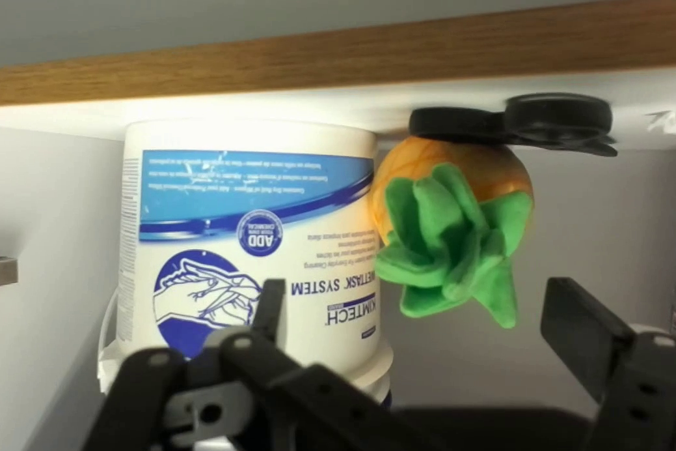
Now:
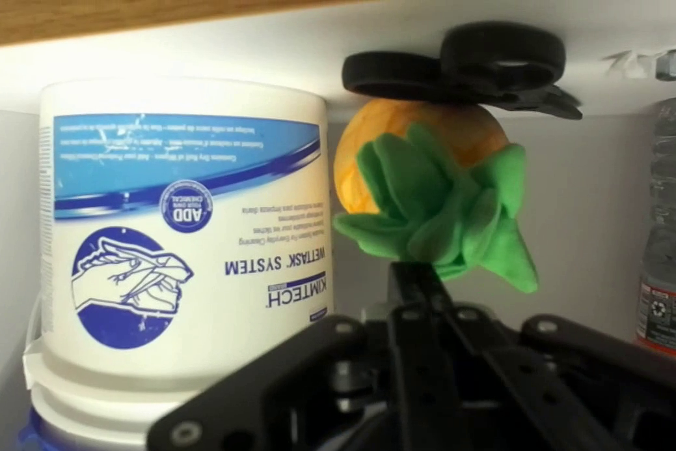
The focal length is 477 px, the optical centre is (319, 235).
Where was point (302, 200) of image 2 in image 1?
[358, 228]
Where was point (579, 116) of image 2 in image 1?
[615, 154]
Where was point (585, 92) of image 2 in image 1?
[622, 134]
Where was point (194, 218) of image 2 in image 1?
[266, 243]
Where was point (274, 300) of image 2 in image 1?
[332, 318]
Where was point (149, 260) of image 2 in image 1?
[225, 280]
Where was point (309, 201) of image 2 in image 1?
[364, 229]
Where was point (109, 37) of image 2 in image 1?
[220, 95]
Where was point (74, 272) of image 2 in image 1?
[156, 289]
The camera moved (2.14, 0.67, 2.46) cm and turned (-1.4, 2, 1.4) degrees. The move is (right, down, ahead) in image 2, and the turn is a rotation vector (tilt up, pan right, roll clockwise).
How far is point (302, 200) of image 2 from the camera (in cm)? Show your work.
In image 1: (358, 228)
Lens distortion: small
With the camera's turn undone = (358, 228) rotated by (1.4, -2, -1.4) degrees = (341, 216)
Shift in x = 341 - 302 = 39 px
Pixels from centre = 341 - 319 = 22 px
Depth = (focal length * move right - pixels from centre * move ahead) / shift = (477 * 2.14 - 22 * 2.46) / 39 = (1020.78 - 54.12) / 39 = 966.66 / 39 = 24.8 cm
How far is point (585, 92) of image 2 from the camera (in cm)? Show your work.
In image 1: (622, 134)
Lens distortion: small
With the camera's turn undone = (622, 134) rotated by (1.4, -2, -1.4) degrees = (598, 117)
Shift in y = 117 - 92 = 25 px
Pixels from centre = 117 - 235 = -118 px
Depth = (focal length * move down - pixels from centre * move ahead) / shift = (477 * 0.67 - (-118) * 2.46) / 25 = (319.59 - (-290.28)) / 25 = 609.87 / 25 = 24.4 cm
